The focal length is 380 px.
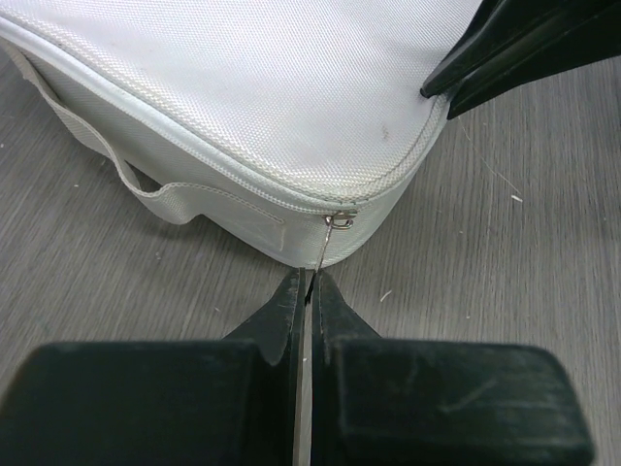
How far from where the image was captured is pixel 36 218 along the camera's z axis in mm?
223

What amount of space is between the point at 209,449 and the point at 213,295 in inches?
7.59

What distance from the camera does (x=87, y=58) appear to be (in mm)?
152

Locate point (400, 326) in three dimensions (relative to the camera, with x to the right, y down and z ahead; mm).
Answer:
(52, 53, 220)

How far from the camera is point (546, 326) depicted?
0.753 ft

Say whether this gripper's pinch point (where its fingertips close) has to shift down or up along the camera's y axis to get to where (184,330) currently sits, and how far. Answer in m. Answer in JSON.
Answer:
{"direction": "down", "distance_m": 0.035}

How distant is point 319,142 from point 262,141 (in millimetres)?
23

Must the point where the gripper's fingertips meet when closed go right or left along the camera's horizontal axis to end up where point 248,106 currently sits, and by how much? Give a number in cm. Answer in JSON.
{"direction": "left", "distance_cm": 2.3}

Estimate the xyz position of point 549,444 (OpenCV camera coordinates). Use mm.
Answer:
(19, 17, 30)

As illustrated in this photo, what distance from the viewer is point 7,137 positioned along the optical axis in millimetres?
242

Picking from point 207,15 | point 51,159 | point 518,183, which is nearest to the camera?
point 207,15

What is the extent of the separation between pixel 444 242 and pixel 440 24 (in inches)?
4.95

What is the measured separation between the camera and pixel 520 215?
0.260 metres

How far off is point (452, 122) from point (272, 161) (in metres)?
0.197

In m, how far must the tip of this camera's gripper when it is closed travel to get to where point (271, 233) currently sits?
0.044

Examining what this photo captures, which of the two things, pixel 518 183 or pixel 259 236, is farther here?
pixel 518 183

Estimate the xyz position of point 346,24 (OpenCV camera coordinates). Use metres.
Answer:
(0.018, -0.103, 0.185)

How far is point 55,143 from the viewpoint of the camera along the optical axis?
9.60 inches

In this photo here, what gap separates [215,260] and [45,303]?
0.093 meters

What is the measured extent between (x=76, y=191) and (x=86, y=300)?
0.071m

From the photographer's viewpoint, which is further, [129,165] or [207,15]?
[129,165]

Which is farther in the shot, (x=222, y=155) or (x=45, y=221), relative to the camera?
(x=45, y=221)

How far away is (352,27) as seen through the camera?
0.185m

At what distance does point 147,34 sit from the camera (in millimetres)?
165

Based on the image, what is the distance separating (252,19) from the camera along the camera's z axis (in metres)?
0.177

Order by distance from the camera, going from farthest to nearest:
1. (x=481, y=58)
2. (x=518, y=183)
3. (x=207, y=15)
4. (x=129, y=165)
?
1. (x=518, y=183)
2. (x=129, y=165)
3. (x=207, y=15)
4. (x=481, y=58)

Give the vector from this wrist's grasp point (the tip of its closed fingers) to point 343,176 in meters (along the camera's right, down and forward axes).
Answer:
(0.015, -0.039, -0.004)
